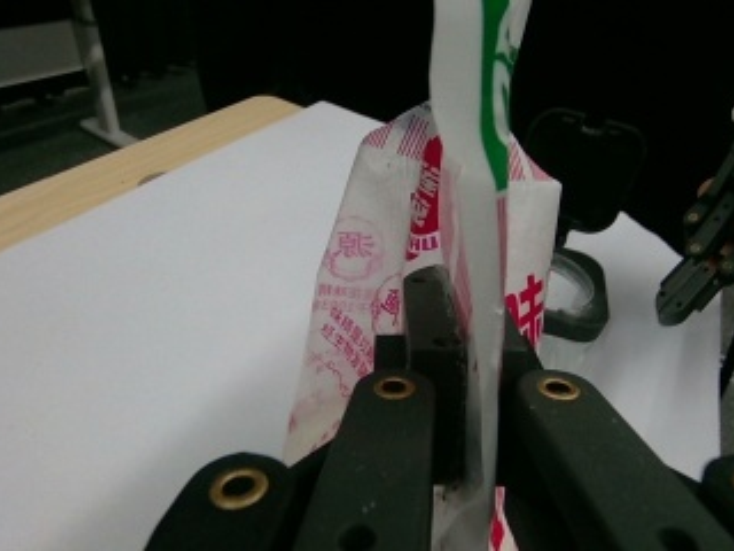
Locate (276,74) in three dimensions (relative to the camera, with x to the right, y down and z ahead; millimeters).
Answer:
(-289, -646, 1615)

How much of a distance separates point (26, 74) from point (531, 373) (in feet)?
6.533

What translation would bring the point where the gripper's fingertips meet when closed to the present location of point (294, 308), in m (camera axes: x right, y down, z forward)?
(-0.071, 0.018, 0.260)

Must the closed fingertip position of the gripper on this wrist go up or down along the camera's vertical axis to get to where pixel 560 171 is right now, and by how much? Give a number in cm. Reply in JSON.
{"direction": "up", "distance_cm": 7.4}

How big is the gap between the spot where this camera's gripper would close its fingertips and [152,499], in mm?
223

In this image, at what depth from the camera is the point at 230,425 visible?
0.295 meters

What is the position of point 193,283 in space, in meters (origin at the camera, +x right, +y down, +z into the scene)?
(-0.128, 0.006, 0.378)

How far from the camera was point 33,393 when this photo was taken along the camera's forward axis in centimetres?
29.7

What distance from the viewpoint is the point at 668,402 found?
1.126 ft

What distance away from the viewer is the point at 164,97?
215.8 cm

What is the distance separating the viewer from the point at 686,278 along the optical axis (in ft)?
0.978

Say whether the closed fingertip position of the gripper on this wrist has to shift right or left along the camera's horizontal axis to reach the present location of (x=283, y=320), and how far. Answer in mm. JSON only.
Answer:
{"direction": "left", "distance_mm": 77}

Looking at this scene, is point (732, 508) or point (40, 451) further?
point (40, 451)

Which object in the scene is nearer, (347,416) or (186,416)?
(347,416)

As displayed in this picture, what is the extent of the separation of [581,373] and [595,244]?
0.181 m

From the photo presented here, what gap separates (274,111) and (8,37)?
137.0 cm

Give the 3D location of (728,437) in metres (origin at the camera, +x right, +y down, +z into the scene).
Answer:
(0.917, 0.411, 1.195)

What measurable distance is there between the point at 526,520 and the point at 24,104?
7.819 feet

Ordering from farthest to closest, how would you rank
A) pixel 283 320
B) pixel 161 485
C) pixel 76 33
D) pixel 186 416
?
pixel 76 33
pixel 283 320
pixel 186 416
pixel 161 485

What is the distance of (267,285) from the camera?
386 mm

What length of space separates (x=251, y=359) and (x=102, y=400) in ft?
0.286

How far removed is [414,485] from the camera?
2.14 inches

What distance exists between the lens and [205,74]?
1.525 metres

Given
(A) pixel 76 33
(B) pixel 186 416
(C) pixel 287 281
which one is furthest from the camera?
(A) pixel 76 33

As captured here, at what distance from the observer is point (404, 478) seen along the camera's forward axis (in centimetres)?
5.5

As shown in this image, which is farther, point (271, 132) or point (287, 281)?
point (271, 132)

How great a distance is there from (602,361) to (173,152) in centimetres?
47.5
